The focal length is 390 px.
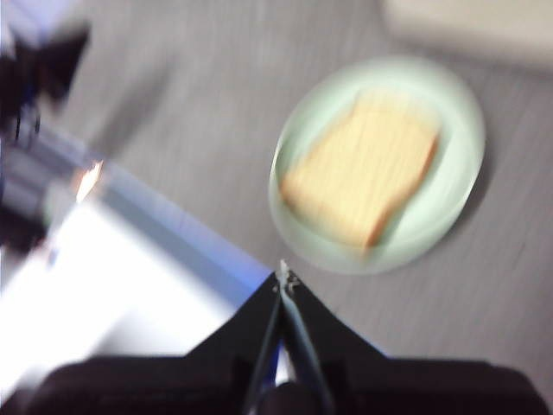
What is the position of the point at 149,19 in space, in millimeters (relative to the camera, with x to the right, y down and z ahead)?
(-220, -309, 647)

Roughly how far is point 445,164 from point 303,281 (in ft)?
0.568

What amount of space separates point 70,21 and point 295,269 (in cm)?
68.6

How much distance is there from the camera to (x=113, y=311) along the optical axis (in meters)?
0.436

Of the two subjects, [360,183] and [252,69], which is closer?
[360,183]

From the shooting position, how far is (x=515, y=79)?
14.63 inches

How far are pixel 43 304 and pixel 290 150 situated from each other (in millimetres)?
354

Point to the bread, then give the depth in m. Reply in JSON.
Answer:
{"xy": [363, 164], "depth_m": 0.375}

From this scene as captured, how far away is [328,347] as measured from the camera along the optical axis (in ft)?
0.273

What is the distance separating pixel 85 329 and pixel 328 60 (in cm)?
42.2

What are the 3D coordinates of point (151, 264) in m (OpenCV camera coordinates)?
(-0.151, 0.067, 0.447)

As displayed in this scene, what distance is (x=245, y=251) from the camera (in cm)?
41.5

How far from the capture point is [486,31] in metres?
0.364

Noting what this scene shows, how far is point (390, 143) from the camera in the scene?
37.5cm

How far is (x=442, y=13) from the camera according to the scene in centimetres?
37.6

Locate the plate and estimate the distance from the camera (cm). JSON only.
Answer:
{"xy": [463, 112], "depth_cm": 37.6}

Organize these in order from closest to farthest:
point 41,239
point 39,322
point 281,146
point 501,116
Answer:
point 501,116 < point 281,146 < point 39,322 < point 41,239

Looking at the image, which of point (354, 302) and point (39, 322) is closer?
point (354, 302)

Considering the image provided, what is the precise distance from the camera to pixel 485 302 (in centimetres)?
31.5
